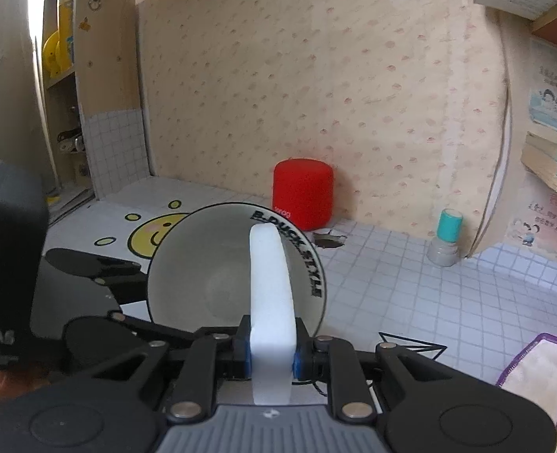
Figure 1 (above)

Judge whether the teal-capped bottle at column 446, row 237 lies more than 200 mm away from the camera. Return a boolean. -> true
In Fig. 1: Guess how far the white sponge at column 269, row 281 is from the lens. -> 124 mm
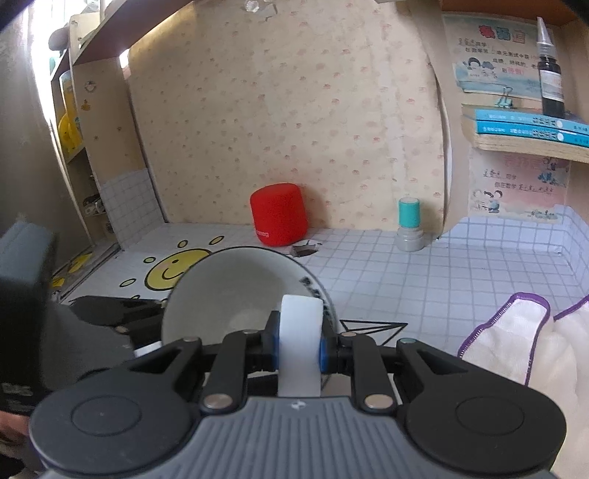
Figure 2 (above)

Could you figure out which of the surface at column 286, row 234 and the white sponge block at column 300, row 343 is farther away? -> the surface at column 286, row 234
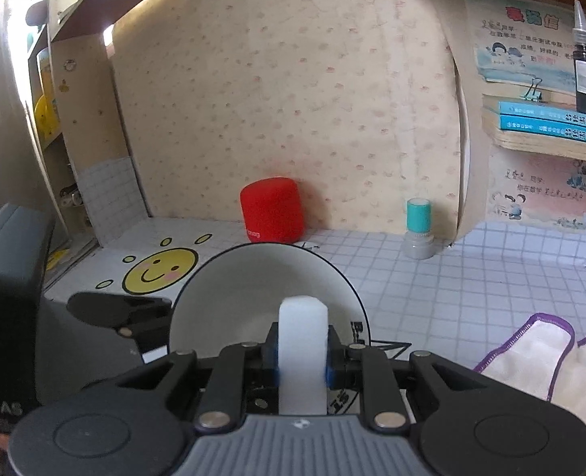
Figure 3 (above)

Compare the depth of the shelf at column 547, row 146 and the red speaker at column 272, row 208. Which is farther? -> the red speaker
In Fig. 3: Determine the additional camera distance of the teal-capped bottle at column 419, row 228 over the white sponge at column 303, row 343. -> 203 mm
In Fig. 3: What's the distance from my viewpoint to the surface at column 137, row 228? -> 576 mm
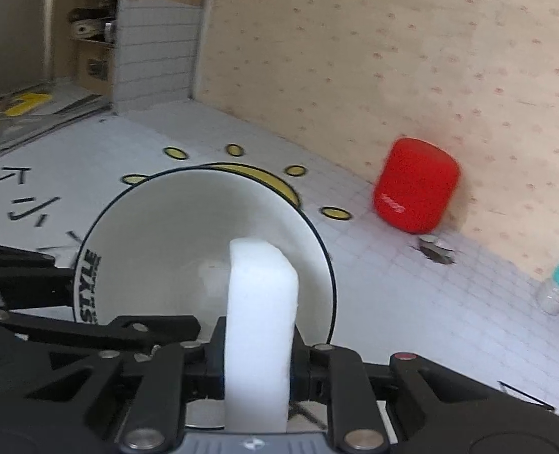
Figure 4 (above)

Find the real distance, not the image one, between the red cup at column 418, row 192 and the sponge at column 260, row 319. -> 294 mm
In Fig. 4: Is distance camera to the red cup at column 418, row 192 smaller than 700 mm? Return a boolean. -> true
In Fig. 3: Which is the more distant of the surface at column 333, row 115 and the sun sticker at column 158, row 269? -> the sun sticker at column 158, row 269
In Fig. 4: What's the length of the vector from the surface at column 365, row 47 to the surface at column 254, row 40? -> 157 mm
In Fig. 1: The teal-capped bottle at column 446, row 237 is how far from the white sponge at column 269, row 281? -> 264 mm
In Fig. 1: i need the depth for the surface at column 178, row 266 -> 188 mm
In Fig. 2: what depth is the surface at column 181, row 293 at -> 172 mm
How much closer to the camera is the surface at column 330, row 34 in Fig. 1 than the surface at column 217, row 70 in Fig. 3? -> 69 mm
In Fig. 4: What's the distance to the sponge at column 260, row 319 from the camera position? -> 93 mm
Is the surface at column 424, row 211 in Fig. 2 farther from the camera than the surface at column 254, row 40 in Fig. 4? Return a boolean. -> false
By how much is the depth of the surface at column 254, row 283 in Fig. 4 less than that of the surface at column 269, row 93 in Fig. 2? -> 253 mm
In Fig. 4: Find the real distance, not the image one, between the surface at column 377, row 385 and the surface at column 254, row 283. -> 41 mm
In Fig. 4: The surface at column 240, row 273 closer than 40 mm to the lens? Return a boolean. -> false
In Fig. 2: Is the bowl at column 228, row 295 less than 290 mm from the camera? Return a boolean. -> true
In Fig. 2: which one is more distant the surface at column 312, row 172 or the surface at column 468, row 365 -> the surface at column 312, row 172
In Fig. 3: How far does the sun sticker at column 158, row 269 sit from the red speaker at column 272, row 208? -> 188 mm
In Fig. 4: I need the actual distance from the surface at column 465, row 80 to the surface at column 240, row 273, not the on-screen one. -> 354 mm
